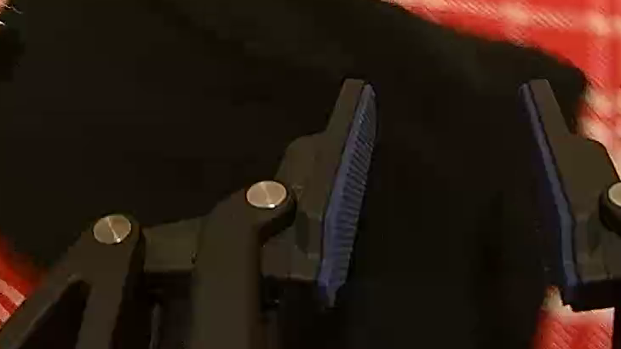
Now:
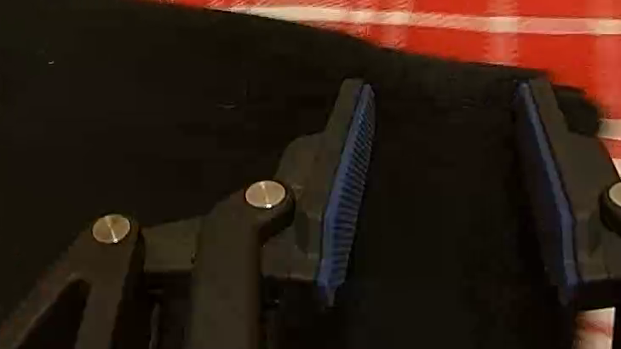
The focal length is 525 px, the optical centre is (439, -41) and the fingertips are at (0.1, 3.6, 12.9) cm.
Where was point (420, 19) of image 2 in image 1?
[450, 3]
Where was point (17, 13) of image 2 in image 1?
out of view
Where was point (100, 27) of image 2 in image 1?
out of view
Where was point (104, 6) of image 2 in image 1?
out of view
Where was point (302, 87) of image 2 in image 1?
[341, 58]
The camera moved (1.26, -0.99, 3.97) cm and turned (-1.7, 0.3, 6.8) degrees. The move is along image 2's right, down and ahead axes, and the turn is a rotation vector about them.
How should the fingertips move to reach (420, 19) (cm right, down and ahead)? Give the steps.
Match in image 1: (450, 3)
Lens distortion: small
Corrected for the turn = (450, 3) rotated by (1.7, -0.3, -6.8) degrees = (451, -14)
Shift in y = -14 − 19 = -33 px
Pixels from centre = -14 − (-41) = 27 px
Depth = (focal length × move down − pixels from centre × move ahead) / shift = (525 × (-0.99) − 27 × 3.97) / (-33) = (-519.75 − 107.19) / (-33) = -626.94 / (-33) = 19.0 cm
Right of the camera = (x − centre x) × depth / focal length = (420 − 439) × 19.0 / 525 = -0.7 cm
Down from the camera = (y − centre y) × depth / focal length = (19 − (-41)) × 19.0 / 525 = 2.2 cm
From the fingertips = (right, down, depth) − fingertips = (-0.7, 2.2, 19.0) − (0.1, 3.6, 12.9) = (-0.8, -1.4, 6.1) cm
Between the fingers? no
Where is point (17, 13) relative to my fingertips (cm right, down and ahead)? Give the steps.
Match in image 1: out of view, so can't triangulate
Estimated depth ≈ 17.6 cm
Right of the camera ≈ -18.7 cm
Down from the camera ≈ 2.4 cm
From the fingertips = (right, down, depth) − fingertips = (-18.7, 2.4, 17.6) − (0.1, 3.6, 12.9) = (-18.8, -1.2, 4.7) cm
Between the fingers? no
